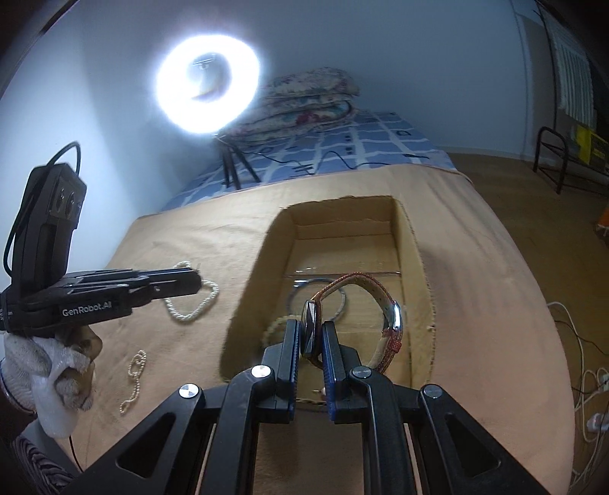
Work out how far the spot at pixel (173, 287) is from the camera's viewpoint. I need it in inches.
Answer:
5.9 inches
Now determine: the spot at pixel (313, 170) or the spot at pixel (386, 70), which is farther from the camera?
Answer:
the spot at pixel (386, 70)
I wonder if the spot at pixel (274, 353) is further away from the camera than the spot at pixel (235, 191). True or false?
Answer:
false
